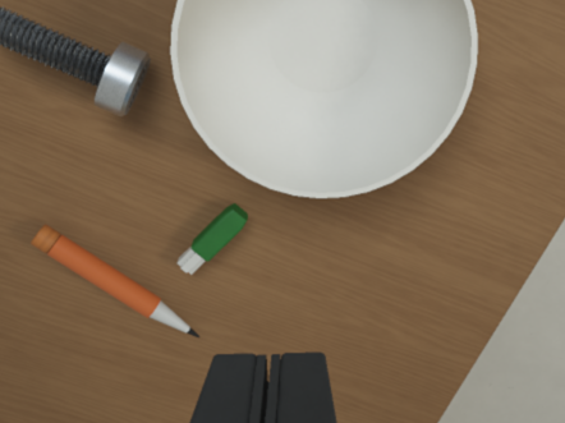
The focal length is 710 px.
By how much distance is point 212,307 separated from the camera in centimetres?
46.8

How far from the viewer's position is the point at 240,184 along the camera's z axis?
16.96 inches

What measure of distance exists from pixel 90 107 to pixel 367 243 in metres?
0.186

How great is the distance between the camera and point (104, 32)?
39.5 cm

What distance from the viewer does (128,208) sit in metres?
0.440

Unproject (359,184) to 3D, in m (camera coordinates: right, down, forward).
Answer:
(0.042, -0.015, 0.378)

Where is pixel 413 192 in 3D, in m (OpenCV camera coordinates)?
(0.080, -0.012, 0.429)

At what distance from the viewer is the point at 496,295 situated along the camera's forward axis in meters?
0.458

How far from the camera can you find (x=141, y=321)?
0.474m

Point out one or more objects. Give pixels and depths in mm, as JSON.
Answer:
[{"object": "marker", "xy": [106, 277], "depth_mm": 445}, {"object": "plug", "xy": [214, 238], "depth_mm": 432}, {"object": "bowl", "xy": [324, 45], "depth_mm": 389}, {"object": "bolt", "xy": [70, 56], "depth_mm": 375}]

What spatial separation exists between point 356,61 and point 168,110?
113 mm

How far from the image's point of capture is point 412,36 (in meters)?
0.379

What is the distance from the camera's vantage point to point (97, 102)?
0.378m
